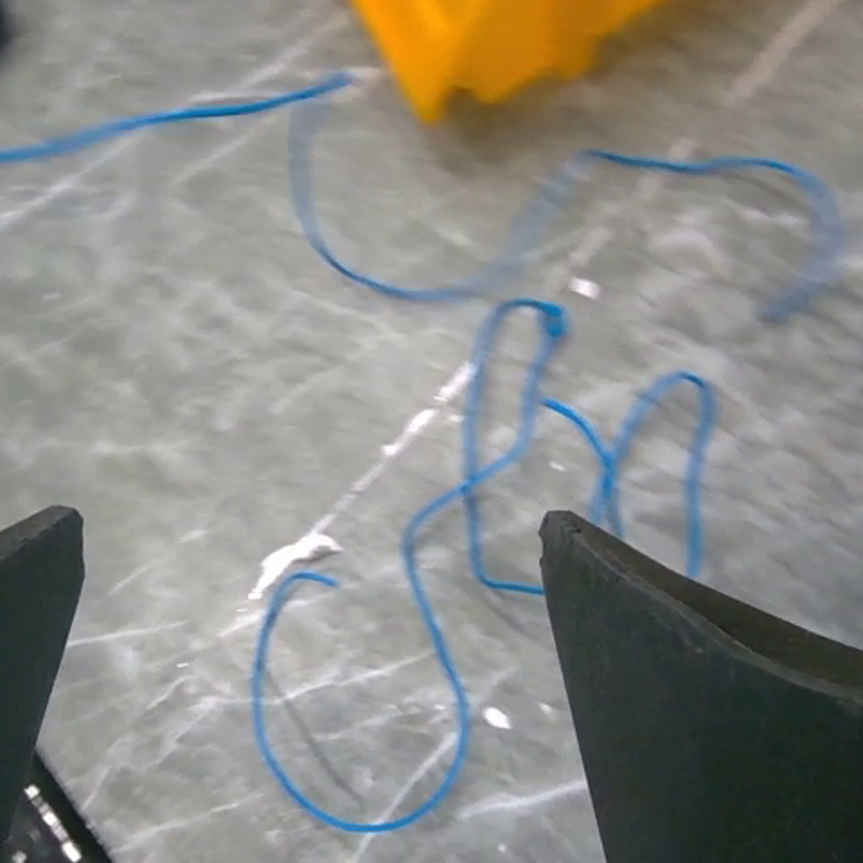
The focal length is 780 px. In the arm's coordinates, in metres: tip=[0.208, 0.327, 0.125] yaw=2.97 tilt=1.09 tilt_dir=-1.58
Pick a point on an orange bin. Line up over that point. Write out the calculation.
Orange bin: pixel (473, 45)
Spot straight below the gripper: (425, 550)
Offset right in the picture ≈ 0.027 m
Offset up in the picture ≈ 0.149 m
Picture right, in the arm's axes = (cos(yaw), sin(yaw)) = (cos(2.97), sin(2.97)) = (-0.985, 0.171)
Picture up, in the arm's axes = (-sin(yaw), cos(yaw)) = (-0.171, -0.985)
Move = offset right × picture right + offset up × picture up = 0.027 × (-0.985, 0.171) + 0.149 × (-0.171, -0.985) = (-0.052, -0.142) m
New position = tip + move = (0.208, 0.327) + (-0.052, -0.142) = (0.156, 0.185) m
Distance to move = √((-0.052)² + (-0.142)²) = 0.151 m
Already lined up (within 0.02 m)? 0.151 ≥ 0.02, so no
